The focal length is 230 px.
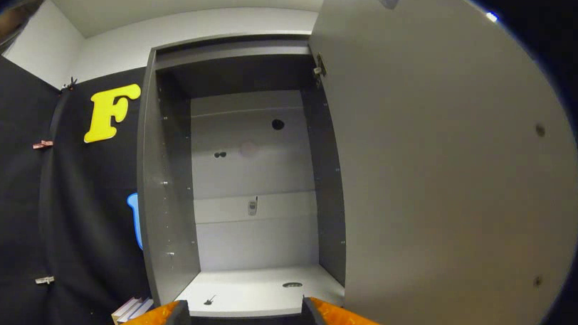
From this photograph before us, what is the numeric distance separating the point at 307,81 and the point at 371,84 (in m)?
0.364

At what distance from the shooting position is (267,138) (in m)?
0.654

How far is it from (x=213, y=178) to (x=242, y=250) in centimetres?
23.7

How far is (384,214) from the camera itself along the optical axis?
11.03 inches

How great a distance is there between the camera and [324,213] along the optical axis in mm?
541

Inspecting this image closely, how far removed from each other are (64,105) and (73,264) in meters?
0.888

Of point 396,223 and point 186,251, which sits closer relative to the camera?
point 396,223

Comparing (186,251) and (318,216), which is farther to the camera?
(318,216)

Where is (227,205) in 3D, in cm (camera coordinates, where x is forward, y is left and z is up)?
(57.5, 16.2, -13.0)

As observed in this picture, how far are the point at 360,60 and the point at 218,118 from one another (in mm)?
472

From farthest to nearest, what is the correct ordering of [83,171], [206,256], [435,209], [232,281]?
1. [83,171]
2. [206,256]
3. [232,281]
4. [435,209]

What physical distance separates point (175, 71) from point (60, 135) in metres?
0.788

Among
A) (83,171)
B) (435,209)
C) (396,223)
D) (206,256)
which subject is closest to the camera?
(435,209)

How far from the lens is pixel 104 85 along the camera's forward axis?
31.22 inches

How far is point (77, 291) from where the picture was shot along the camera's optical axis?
457 millimetres

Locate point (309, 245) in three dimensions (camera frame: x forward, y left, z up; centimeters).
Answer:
(57.9, -6.4, -25.2)

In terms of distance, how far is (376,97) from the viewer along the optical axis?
11.15 inches

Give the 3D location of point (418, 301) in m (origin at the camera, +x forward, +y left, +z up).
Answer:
(0.179, -0.159, -0.161)

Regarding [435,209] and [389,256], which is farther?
[389,256]

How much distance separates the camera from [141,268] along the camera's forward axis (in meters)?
0.599

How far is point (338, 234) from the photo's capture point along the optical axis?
1.456 feet

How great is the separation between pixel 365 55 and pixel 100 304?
3.838 ft

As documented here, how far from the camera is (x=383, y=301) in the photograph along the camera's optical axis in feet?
0.797
